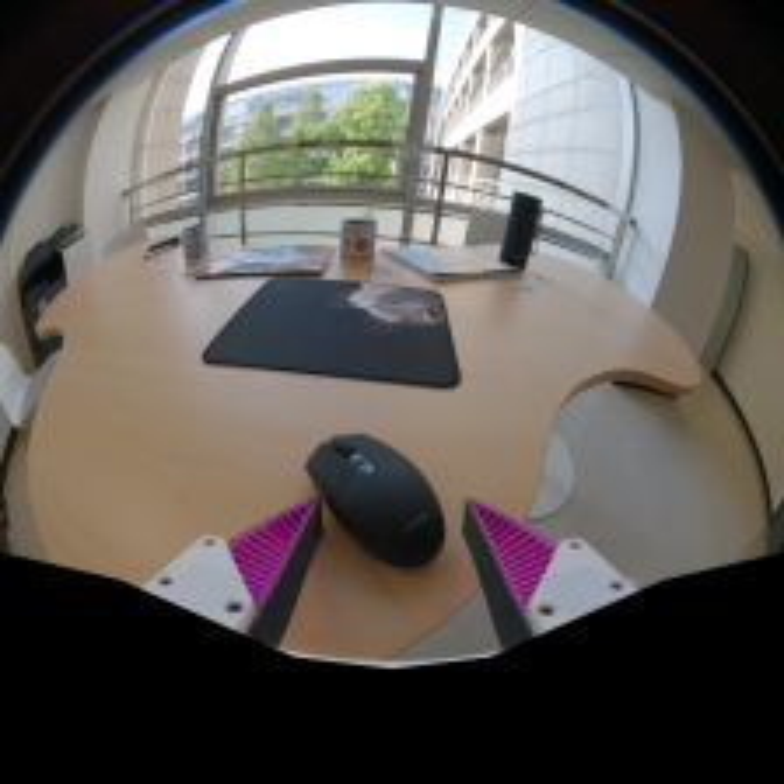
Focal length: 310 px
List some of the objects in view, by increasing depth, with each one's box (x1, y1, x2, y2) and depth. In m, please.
1. black computer mouse: [304, 434, 444, 567], 0.176 m
2. black mouse pad: [203, 280, 458, 388], 0.377 m
3. magazine: [196, 245, 336, 280], 0.555 m
4. magazine: [385, 245, 522, 280], 0.615 m
5. black cylindrical speaker: [500, 192, 542, 270], 0.641 m
6. white chair: [528, 430, 574, 522], 1.197 m
7. white chair: [466, 210, 508, 245], 1.312 m

